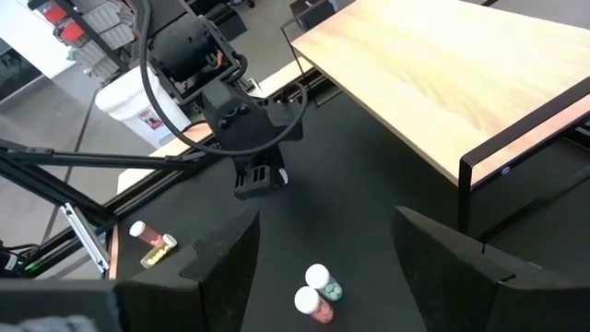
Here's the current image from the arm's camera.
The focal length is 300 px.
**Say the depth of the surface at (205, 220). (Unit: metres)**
0.541

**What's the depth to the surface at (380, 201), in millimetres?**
422

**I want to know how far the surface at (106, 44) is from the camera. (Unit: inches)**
85.5

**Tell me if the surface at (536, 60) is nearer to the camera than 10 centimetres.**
no

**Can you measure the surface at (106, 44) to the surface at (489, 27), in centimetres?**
256.3

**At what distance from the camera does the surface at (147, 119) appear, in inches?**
89.1

